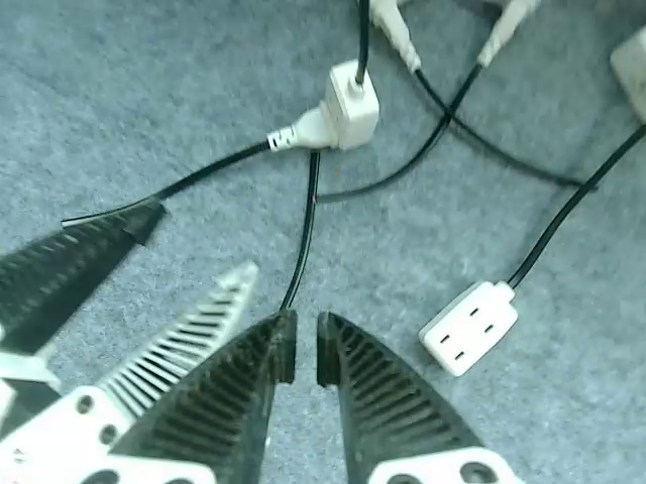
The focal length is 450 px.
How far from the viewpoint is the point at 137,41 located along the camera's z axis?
276 millimetres

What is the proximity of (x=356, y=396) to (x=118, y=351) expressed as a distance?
0.223 meters

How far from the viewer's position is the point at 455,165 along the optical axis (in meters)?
0.272

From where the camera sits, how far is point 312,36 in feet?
0.898

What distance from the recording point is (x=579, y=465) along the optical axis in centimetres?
26.8

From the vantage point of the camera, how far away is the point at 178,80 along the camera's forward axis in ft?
0.903

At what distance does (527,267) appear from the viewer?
0.879 feet

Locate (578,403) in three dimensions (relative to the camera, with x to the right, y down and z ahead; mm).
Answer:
(144, 95, 269)

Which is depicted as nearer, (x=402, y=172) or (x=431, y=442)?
(x=431, y=442)

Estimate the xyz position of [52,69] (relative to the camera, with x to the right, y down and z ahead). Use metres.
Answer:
(-0.171, -0.106, 0.277)

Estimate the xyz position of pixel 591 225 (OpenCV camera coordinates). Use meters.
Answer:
(0.152, -0.010, 0.272)

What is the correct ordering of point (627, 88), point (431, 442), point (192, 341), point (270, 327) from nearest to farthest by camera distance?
point (431, 442)
point (270, 327)
point (192, 341)
point (627, 88)

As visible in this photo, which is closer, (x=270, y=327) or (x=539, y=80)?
(x=270, y=327)

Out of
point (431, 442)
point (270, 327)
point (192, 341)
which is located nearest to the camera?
point (431, 442)

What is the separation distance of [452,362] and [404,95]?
0.515 ft

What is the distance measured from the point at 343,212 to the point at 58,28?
207 millimetres

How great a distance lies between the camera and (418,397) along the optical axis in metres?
0.095

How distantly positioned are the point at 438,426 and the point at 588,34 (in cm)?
27.6

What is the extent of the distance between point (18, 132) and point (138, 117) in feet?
0.245

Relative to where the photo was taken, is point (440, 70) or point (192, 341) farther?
point (440, 70)

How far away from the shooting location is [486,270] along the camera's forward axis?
27.1 centimetres

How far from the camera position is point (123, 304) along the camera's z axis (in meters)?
0.273

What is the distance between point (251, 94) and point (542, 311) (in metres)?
0.216
